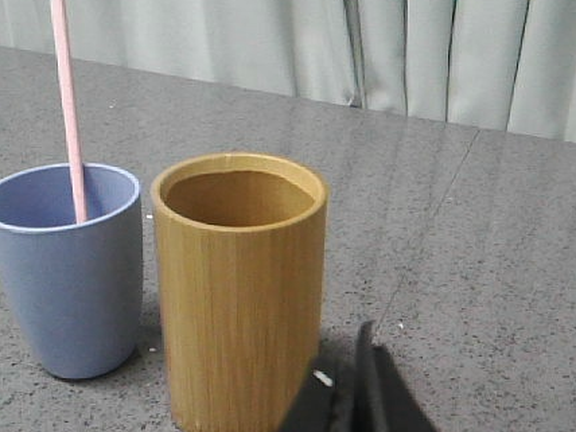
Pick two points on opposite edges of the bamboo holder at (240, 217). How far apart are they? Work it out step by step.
True size ≈ 7.6 cm
Edge pixels: (160, 301), (320, 301)
Apparent size = 320 - 160 = 160 px
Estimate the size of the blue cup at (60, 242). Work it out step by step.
True size ≈ 11.9 cm
Edge pixels: (57, 164), (66, 377)
Apparent size = √((66 - 57)² + (377 - 164)²) = 213 px
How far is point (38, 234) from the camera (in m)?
0.32
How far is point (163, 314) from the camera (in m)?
0.32
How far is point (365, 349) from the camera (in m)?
0.11
